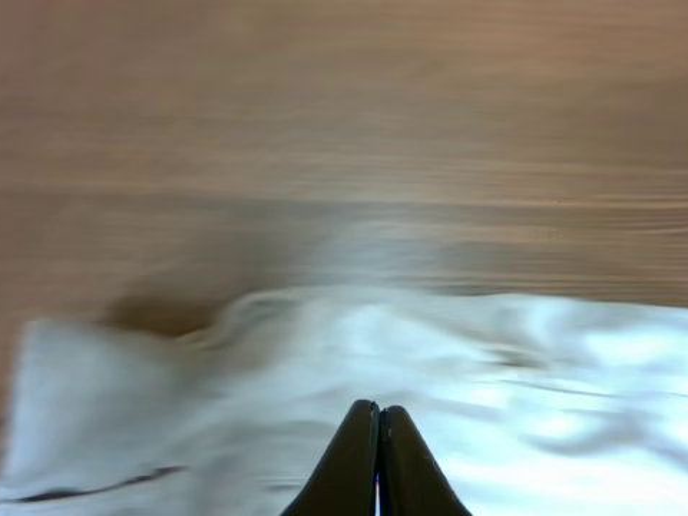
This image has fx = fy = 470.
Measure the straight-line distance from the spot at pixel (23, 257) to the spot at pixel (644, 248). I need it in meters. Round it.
0.33 m.
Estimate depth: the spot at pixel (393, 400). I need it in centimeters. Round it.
23 cm.
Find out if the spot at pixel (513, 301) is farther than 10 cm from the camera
Yes.
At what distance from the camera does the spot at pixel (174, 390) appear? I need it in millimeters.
222 mm.
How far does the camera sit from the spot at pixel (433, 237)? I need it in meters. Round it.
0.25 m.
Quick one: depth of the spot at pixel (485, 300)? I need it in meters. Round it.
0.25 m.
